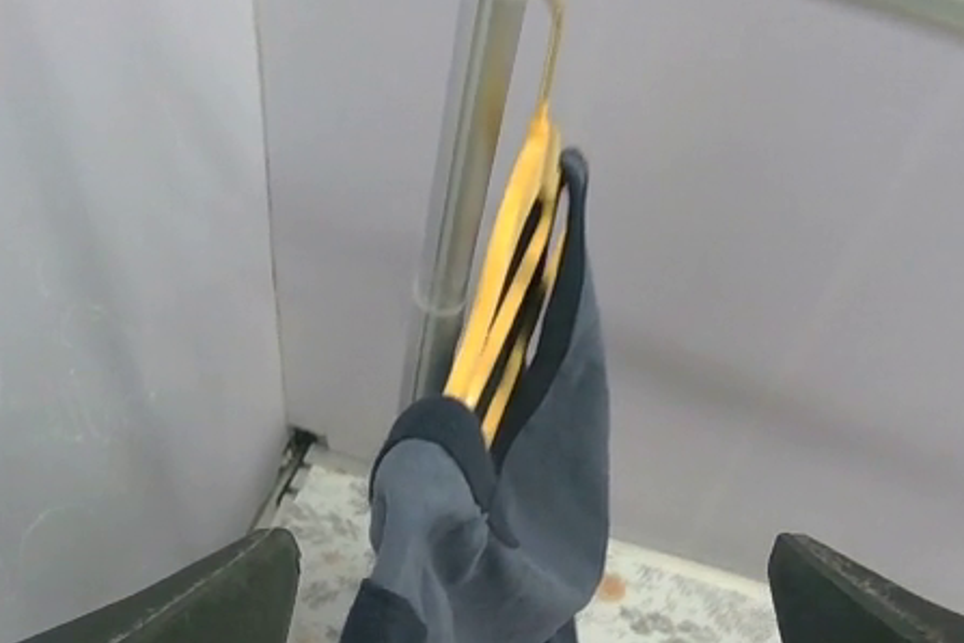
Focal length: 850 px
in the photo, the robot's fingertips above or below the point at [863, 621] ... above
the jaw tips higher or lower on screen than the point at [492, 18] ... lower
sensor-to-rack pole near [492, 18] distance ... 26 cm
